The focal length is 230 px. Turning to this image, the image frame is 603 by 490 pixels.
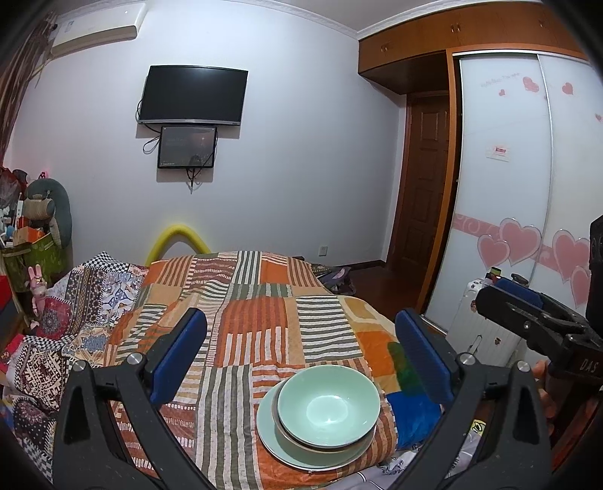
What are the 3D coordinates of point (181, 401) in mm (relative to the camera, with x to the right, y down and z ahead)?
(-219, 288, 307)

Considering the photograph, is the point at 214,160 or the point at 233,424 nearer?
the point at 233,424

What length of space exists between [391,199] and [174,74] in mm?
2385

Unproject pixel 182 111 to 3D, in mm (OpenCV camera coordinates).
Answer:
(-789, -873, 1192)

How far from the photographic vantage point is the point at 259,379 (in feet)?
1.220

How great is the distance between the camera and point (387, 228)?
8.236ft

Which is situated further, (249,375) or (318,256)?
(318,256)

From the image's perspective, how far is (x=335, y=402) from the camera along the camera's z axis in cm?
30.6

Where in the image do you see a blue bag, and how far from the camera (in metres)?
(415, 418), 0.300 metres

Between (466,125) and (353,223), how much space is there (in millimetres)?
1438

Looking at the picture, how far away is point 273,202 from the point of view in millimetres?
1799

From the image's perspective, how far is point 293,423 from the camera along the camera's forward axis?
24.8cm

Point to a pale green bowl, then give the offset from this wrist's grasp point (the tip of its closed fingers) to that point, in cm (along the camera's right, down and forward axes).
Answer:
[327,405], offset (4.0, 22.2, 17.1)

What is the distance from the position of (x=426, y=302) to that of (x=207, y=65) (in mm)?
2316

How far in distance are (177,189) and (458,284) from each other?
1.981 m

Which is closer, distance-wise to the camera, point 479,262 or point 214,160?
point 479,262

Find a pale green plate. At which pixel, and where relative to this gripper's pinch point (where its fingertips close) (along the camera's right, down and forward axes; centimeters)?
(271, 437), offset (-4.6, 26.2, 12.9)

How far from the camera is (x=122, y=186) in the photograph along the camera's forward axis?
1201 mm

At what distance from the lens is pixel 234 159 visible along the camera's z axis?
1544mm

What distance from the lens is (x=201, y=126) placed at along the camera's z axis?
1.296 meters
